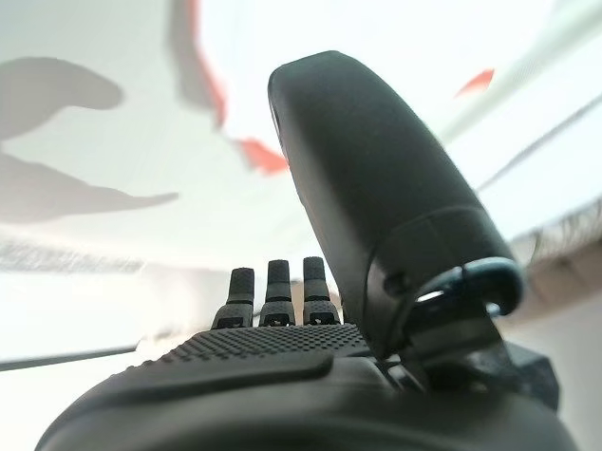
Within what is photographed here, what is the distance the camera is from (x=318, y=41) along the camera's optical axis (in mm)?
207

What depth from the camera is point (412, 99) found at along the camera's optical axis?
29.9 cm

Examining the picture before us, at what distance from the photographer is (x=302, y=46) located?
0.677 feet

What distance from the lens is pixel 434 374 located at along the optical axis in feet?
0.176

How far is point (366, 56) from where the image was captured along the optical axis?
0.233 meters

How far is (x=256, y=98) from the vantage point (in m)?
0.231

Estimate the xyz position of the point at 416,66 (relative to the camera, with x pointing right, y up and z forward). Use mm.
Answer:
(105, 145, 259)

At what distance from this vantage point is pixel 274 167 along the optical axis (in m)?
0.317

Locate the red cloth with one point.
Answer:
(263, 155)

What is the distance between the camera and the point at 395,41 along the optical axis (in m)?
0.228
